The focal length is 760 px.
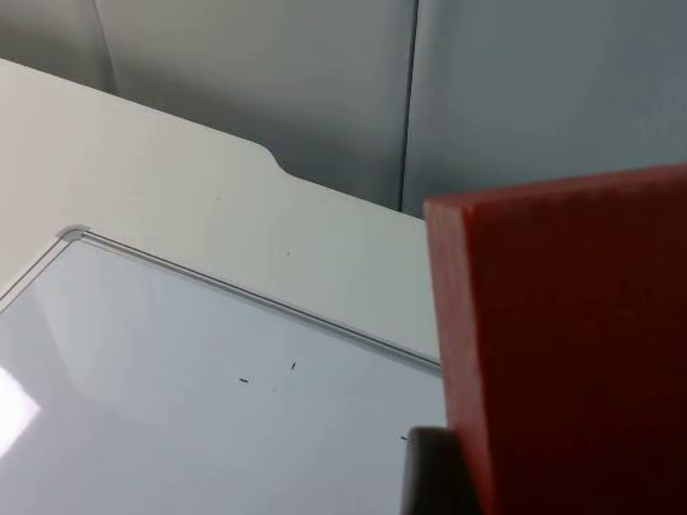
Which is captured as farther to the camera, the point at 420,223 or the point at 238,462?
the point at 420,223

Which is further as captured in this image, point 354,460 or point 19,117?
point 19,117

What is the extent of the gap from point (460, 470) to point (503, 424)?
0.49 inches

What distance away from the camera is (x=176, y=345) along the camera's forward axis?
2.110 ft

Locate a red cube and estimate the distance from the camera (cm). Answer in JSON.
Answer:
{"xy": [588, 357], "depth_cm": 9.1}

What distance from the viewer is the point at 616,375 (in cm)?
9.1

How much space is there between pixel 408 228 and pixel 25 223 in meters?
0.374

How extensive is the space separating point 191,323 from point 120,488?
157 mm

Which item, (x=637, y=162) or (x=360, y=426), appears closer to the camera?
(x=360, y=426)

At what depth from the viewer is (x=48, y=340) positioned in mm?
645

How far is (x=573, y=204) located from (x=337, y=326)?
580 mm

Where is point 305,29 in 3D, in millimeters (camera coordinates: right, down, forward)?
(-37, -220, 746)

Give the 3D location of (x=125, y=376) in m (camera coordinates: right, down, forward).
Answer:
(-0.178, 0.098, 0.621)

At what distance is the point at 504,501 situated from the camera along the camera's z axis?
94mm

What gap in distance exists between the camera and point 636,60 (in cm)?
60.8

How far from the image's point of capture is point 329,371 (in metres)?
0.626

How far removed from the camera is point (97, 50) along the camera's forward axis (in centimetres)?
92.2

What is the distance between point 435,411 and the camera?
60.2 cm
